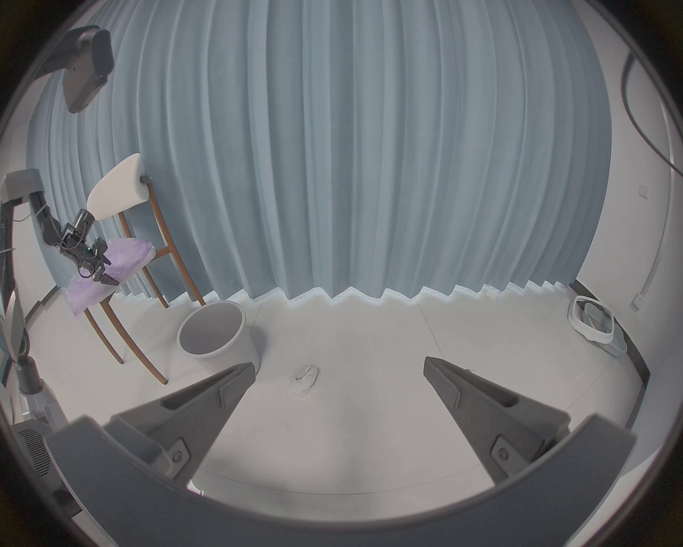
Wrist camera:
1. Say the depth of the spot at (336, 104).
0.447 m
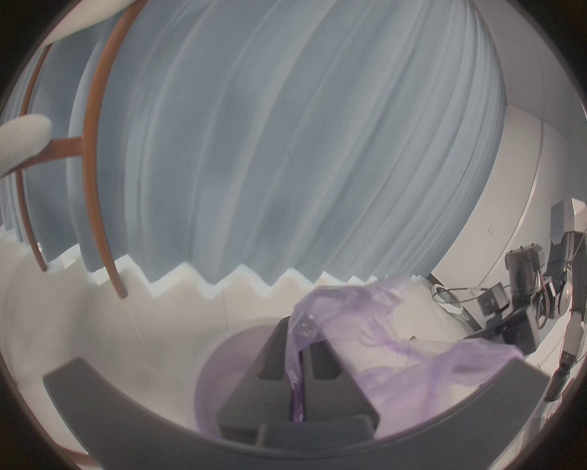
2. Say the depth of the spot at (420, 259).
0.994 m
